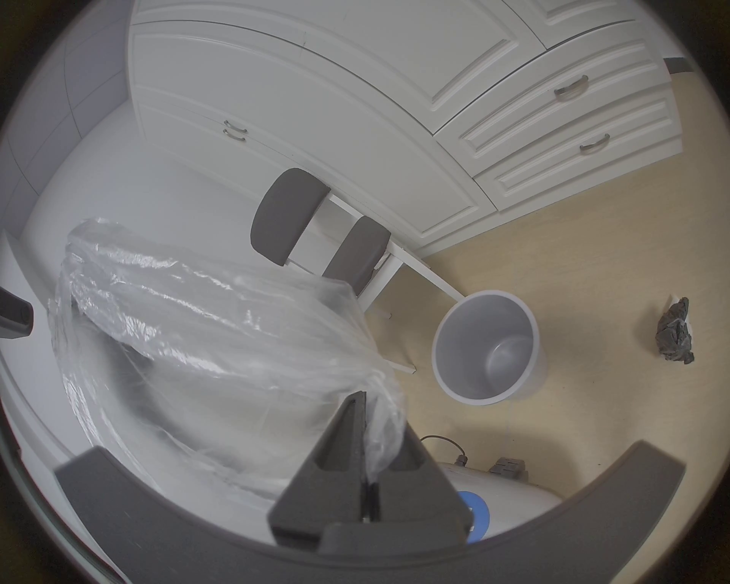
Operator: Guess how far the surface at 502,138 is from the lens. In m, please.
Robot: 0.379m.
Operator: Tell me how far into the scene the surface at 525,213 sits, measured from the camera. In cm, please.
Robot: 57.2cm.
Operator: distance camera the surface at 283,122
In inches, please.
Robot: 20.0in.
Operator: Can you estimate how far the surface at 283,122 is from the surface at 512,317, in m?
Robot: 0.885m.
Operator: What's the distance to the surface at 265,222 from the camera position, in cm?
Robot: 70.8cm.
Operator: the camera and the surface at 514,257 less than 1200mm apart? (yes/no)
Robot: Yes.
